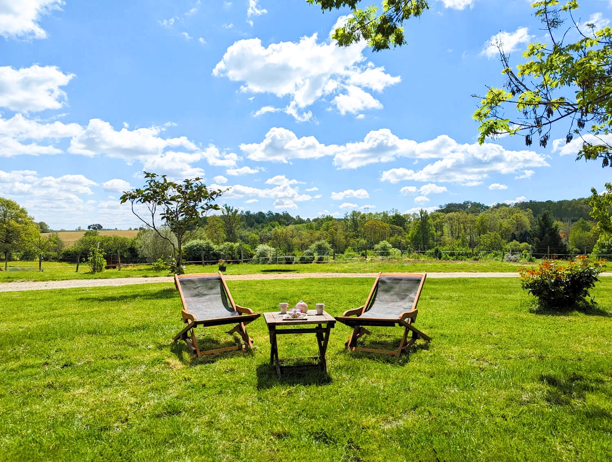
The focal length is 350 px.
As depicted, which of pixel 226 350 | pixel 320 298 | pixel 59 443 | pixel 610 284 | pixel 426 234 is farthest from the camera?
pixel 426 234

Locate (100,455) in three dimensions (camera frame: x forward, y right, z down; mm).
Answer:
(2500, -1449, 1586)

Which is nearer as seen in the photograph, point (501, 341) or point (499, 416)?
point (499, 416)

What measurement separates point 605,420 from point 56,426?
4.38 meters

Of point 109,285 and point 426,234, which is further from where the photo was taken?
point 426,234

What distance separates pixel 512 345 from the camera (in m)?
4.81

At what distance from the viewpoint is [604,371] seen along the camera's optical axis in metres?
3.83

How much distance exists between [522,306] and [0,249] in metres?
38.0

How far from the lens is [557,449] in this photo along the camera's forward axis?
2490 millimetres

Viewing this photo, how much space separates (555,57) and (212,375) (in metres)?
4.91

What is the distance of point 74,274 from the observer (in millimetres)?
16172

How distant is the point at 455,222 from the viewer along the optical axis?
52.9 m

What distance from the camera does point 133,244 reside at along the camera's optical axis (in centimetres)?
4078

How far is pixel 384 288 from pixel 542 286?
3.90 meters

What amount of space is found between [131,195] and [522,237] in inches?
2491

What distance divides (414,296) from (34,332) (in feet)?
19.2

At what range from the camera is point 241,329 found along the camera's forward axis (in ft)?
16.2

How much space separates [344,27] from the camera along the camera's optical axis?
479cm

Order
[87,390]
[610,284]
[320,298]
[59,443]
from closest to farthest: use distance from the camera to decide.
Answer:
1. [59,443]
2. [87,390]
3. [320,298]
4. [610,284]

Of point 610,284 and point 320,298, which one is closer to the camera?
point 320,298

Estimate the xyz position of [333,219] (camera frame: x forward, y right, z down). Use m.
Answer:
(60.00, 4.59, -1.87)

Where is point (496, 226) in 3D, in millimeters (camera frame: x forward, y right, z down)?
(54750, 29474, -757)

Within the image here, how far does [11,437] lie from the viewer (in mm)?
2707
